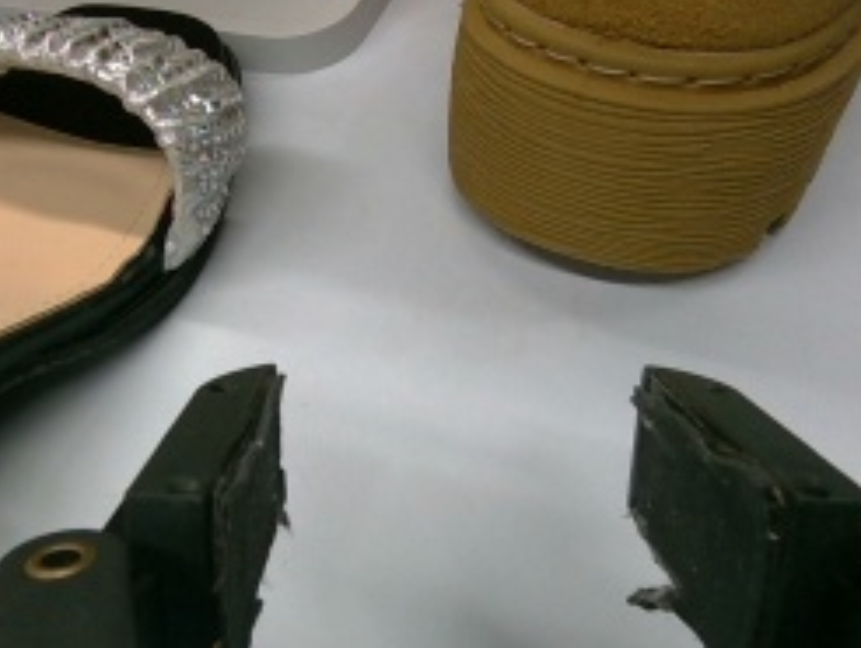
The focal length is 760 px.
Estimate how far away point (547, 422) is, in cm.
15.3
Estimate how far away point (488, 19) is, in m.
0.16
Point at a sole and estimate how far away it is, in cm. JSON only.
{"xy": [635, 152], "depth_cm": 14.6}
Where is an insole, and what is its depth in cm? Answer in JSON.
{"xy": [33, 208], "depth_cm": 18.1}
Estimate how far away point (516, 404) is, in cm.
15.6
